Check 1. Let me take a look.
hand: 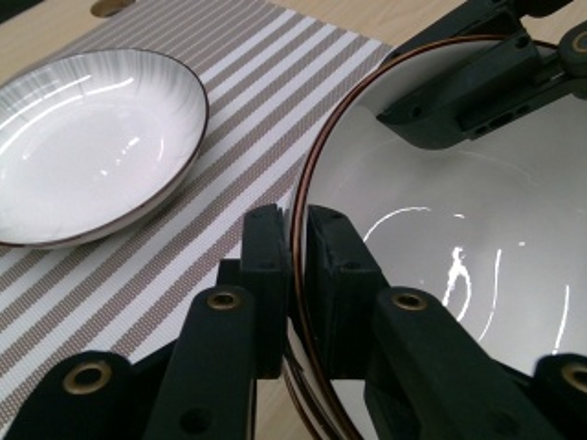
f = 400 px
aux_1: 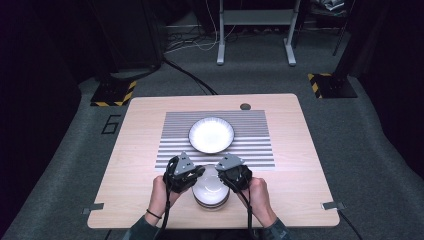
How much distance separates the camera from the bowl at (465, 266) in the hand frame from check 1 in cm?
16.1
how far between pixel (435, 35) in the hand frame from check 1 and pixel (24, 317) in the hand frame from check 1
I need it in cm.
24.0
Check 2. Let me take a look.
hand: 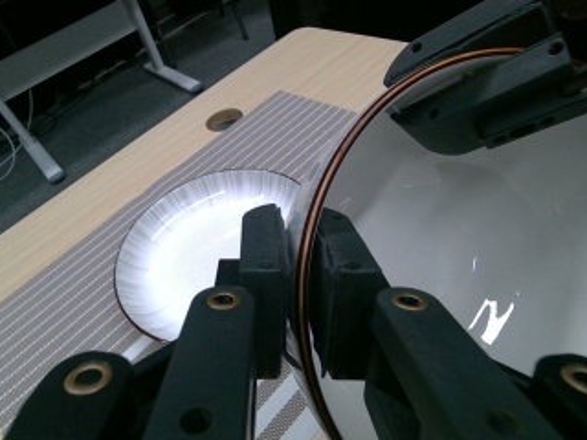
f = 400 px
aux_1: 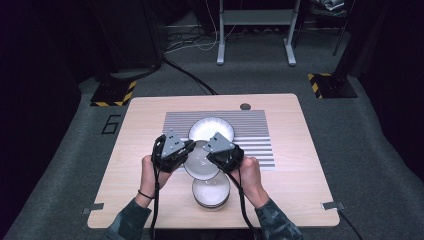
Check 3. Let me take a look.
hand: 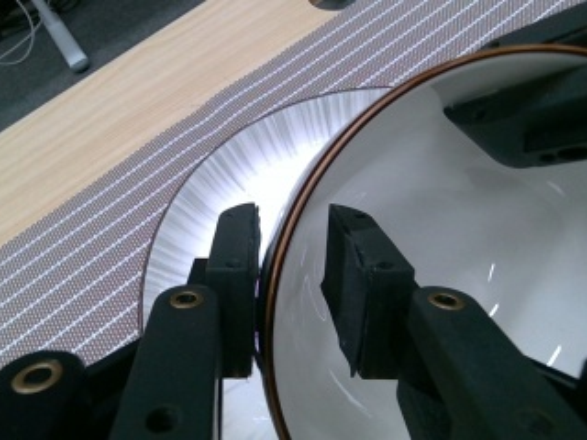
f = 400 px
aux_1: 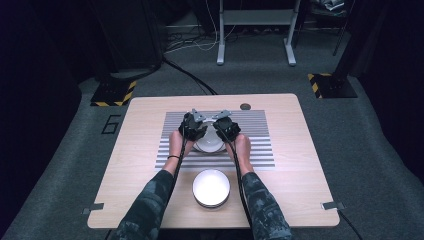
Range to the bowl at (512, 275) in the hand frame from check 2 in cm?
15.5
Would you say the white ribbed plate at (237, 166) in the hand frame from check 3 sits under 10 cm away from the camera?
Nope.
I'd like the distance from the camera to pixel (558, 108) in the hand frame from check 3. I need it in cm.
8.8
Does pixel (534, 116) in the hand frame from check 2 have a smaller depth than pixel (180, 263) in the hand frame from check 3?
Yep.
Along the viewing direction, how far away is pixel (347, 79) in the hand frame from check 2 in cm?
51.9
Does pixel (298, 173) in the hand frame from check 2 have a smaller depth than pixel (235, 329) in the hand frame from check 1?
Nope.
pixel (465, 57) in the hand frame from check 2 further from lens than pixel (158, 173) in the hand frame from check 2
Nope.
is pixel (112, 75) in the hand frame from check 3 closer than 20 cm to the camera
Nope.
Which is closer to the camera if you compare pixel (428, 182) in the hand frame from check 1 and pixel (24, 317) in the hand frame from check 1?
pixel (428, 182) in the hand frame from check 1
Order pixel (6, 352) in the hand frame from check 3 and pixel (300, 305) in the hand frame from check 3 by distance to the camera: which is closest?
pixel (300, 305) in the hand frame from check 3
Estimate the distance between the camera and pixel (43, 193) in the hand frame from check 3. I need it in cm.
23.5
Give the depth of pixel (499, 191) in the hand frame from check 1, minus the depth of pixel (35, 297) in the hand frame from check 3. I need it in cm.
-4.9
